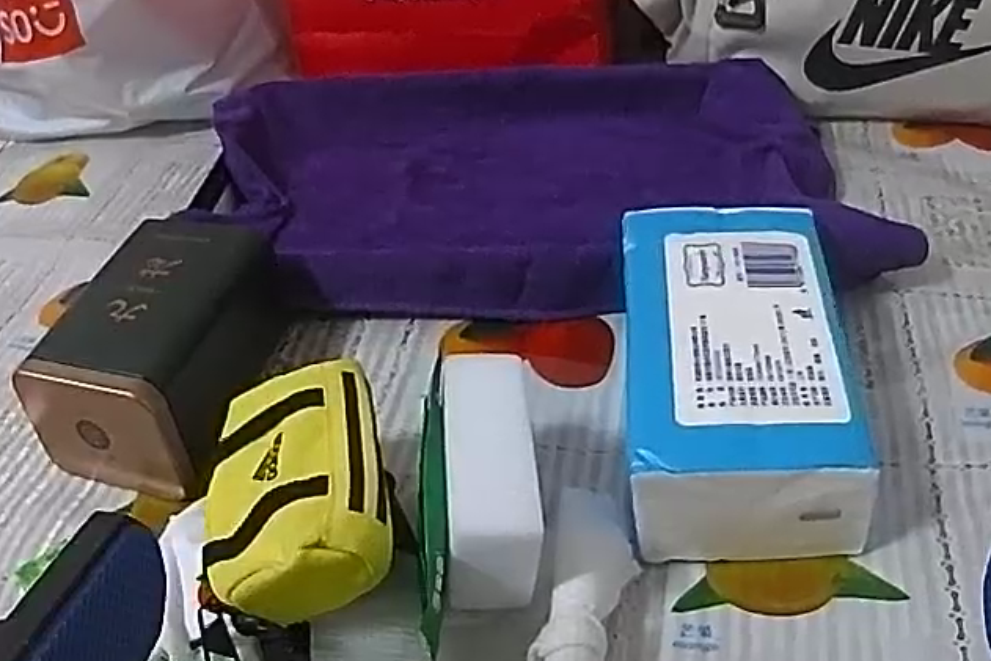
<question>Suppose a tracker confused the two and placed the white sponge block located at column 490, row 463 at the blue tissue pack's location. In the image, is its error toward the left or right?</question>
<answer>Right.</answer>
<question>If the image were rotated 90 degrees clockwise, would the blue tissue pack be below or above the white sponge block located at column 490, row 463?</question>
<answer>Below.</answer>
